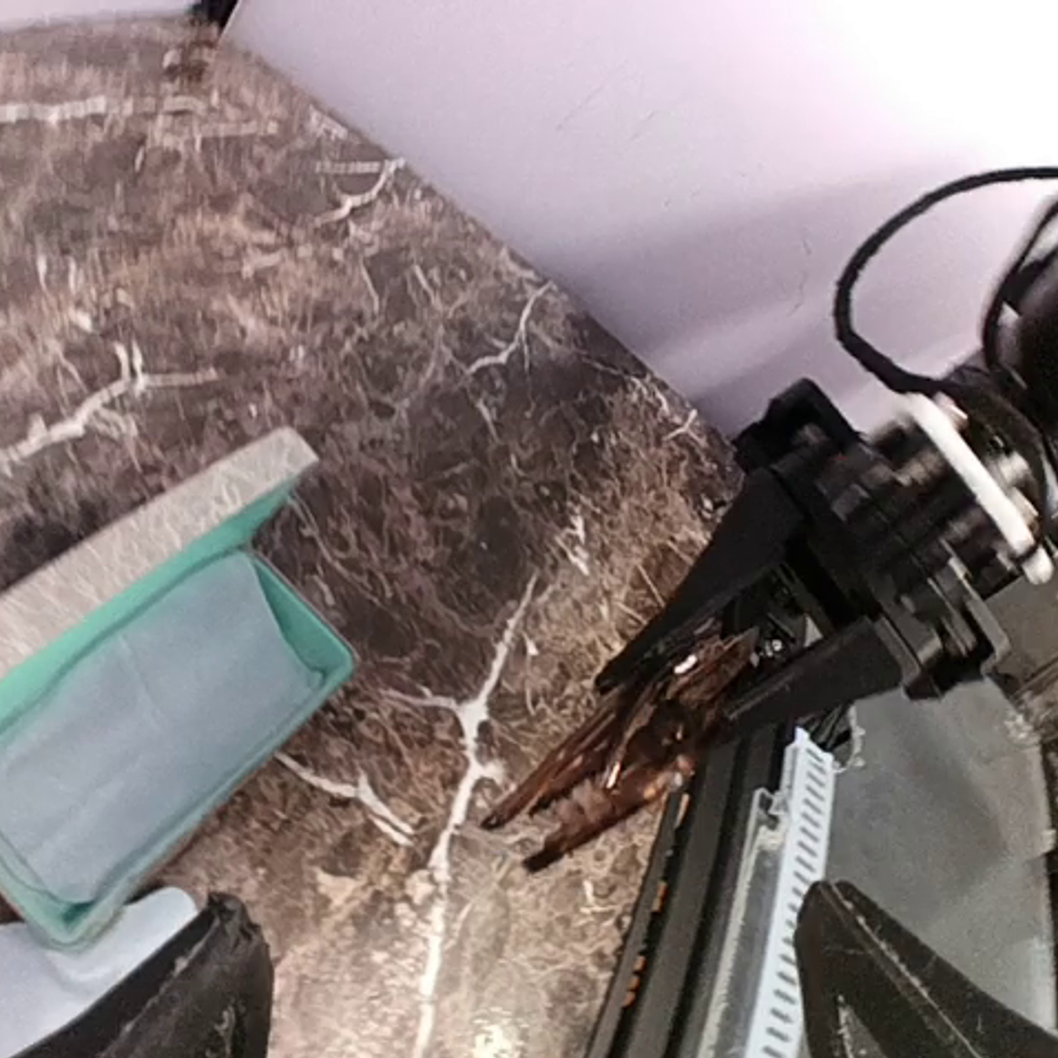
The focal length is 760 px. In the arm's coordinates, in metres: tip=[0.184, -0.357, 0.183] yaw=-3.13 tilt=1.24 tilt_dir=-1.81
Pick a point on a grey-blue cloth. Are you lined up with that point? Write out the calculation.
Grey-blue cloth: pixel (171, 707)
Going straight down, the gripper lands at: (218, 1005)
Error right in the image: about -0.037 m
Error up in the image: about 0.098 m
Image right, in the arm's axes = (cos(yaw), sin(yaw)) = (cos(-3.13), sin(-3.13)) = (-1.000, -0.012)
Image up, in the arm's axes = (-sin(yaw), cos(yaw)) = (0.012, -1.000)
Move = error right * image right + error up * image up = -0.037 * (-1.000, -0.012) + 0.098 * (0.012, -1.000) = (0.038, -0.098) m
New position = tip + move = (0.184, -0.357) + (0.038, -0.098) = (0.222, -0.455) m
Distance to move = sqrt(0.038^2 + (-0.098)^2) = 0.105 m
Lined up (within 0.02 m)? 0.105 >= 0.02, so no
